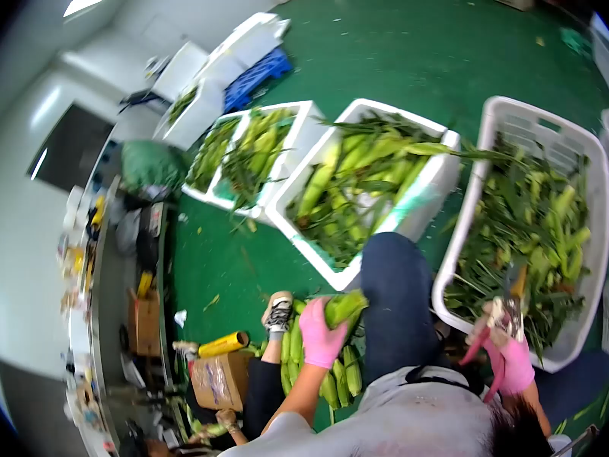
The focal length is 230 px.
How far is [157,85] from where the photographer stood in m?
1.74

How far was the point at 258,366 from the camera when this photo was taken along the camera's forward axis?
956 millimetres

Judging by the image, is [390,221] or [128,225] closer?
[390,221]

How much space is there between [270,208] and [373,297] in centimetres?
54.8

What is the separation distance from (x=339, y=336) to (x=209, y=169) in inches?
46.64

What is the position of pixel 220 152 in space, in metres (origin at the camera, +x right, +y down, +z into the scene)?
(-0.494, -0.442, 1.262)

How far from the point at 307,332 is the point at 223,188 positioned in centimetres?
82.6

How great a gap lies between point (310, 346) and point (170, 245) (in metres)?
2.11

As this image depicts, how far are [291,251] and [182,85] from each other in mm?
1970

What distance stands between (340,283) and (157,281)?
1759 mm

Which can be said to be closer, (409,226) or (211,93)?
(409,226)

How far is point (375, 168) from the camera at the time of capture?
72.0 centimetres

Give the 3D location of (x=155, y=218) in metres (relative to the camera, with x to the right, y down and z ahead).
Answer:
(-1.444, -0.090, 1.931)

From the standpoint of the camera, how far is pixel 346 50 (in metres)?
1.48

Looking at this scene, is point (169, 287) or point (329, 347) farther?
point (169, 287)

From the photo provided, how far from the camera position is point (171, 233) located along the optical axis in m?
2.10

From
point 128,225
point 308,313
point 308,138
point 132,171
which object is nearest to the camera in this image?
point 308,313

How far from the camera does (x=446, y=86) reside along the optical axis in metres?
0.90

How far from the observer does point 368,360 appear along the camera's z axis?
0.46m

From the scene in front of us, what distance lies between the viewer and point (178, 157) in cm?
202.5

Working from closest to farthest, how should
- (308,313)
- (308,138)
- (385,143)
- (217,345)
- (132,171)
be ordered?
(308,313) → (385,143) → (308,138) → (217,345) → (132,171)

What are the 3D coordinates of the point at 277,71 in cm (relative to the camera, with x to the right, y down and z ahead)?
(-24.1, -136.8, 170.6)

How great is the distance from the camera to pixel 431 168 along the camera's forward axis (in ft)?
1.88
